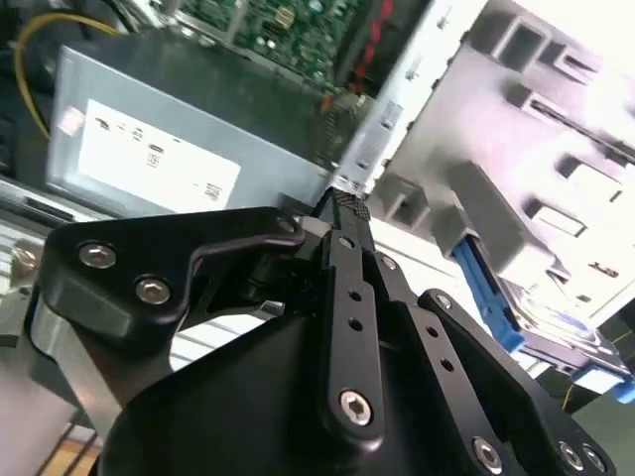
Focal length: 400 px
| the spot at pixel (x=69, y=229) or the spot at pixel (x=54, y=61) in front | the spot at pixel (x=69, y=229) |
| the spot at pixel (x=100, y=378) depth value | 6 cm |
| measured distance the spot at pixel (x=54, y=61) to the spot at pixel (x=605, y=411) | 221 cm |
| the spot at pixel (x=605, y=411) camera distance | 169 cm |
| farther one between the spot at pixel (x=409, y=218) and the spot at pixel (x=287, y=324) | the spot at pixel (x=409, y=218) |
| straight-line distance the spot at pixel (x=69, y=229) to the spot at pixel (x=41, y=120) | 26 cm |
